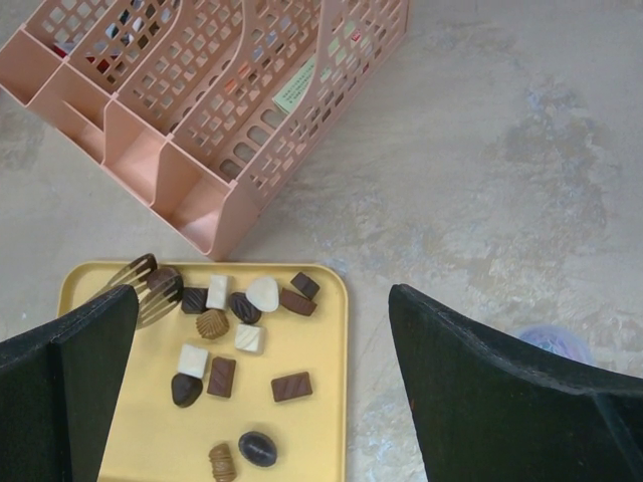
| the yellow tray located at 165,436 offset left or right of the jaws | left: 0.096 m |
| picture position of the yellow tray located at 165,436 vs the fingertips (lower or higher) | lower |
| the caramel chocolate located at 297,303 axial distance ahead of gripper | 0.128 m |
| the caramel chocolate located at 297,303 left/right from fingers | right: 0.030 m |
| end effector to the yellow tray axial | 0.039 m |
